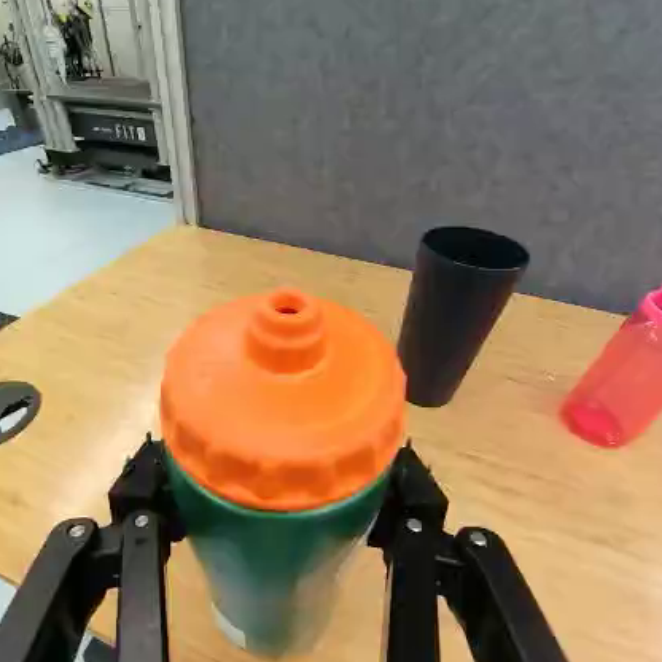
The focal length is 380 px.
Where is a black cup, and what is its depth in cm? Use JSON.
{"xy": [455, 319], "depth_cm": 32.9}
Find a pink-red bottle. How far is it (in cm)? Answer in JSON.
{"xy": [654, 362], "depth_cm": 30.7}
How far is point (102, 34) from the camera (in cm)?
544.9
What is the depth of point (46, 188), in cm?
298.7
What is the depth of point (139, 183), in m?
3.014
